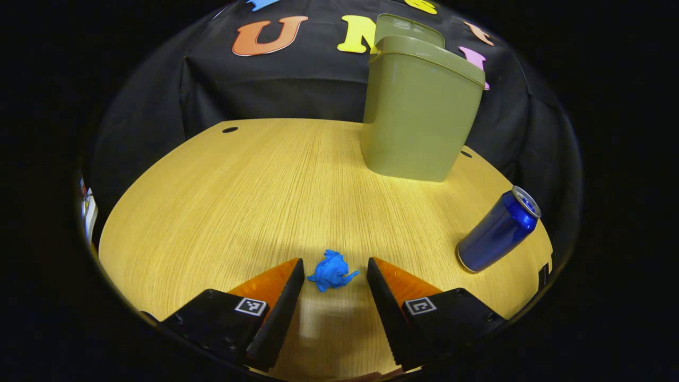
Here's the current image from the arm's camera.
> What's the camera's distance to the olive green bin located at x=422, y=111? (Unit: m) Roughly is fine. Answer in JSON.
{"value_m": 0.19}
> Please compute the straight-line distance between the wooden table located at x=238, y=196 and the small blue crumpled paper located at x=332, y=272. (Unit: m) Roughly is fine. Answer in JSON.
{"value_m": 0.16}
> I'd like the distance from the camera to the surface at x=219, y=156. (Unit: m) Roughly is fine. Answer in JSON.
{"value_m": 0.28}
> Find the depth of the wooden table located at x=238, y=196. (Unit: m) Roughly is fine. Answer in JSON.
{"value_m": 0.20}
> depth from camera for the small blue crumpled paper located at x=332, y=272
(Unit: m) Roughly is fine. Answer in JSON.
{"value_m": 0.13}
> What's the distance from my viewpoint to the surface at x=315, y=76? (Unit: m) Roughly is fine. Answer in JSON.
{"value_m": 0.45}
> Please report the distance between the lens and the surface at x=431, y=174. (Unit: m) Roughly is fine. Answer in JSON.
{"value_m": 0.27}
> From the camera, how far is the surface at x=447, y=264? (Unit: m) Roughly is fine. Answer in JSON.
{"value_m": 0.15}
